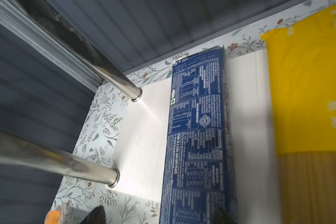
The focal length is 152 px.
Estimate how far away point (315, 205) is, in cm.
10.5
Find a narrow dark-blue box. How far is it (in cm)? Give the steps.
Position in the image: (198, 149)
Edge pixels: (165, 155), (232, 161)
Size in pixels = √((232 - 165)² + (161 - 155)²) = 67 px
Actual size ≈ 7.2 cm
Distance from the camera = focal length · actual size / size in pixels = 152 · 7.2 / 67 = 16.3 cm
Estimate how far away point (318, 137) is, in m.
0.119
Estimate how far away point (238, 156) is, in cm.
16.7
